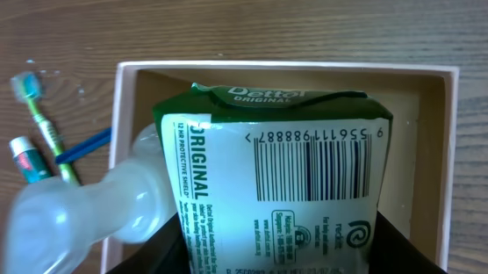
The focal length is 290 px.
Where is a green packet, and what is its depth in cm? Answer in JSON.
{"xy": [276, 152], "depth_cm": 6.0}
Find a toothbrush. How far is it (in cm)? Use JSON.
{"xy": [26, 85], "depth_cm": 34.8}
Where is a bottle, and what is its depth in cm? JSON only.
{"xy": [65, 215], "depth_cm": 10.5}
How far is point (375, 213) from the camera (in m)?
0.07
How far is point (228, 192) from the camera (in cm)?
6.3
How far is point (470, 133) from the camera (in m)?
0.20
